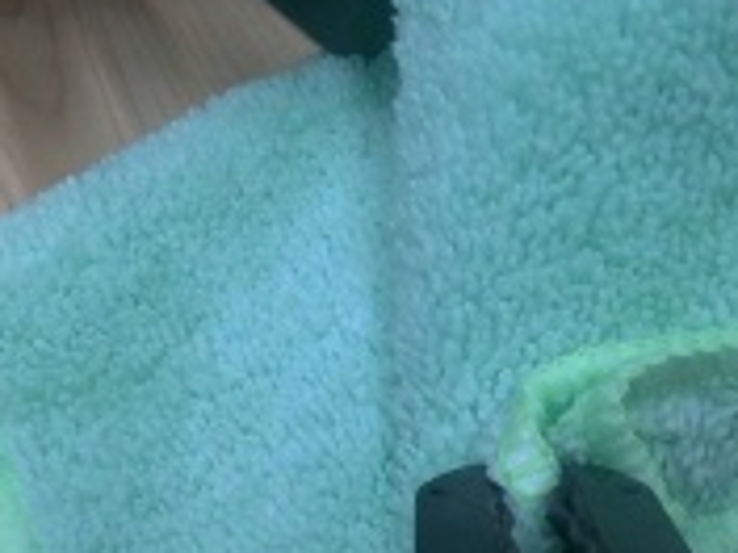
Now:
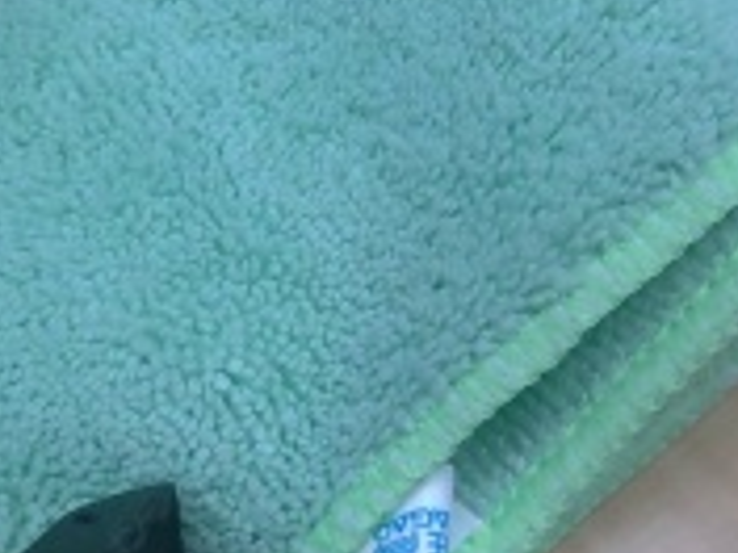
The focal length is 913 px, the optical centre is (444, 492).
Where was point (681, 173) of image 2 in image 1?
moved
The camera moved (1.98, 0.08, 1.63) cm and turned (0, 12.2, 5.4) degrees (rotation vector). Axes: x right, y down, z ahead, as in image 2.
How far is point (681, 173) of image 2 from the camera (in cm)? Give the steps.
Match in image 1: it moved, so can't triangulate
Depth ≈ 8.6 cm
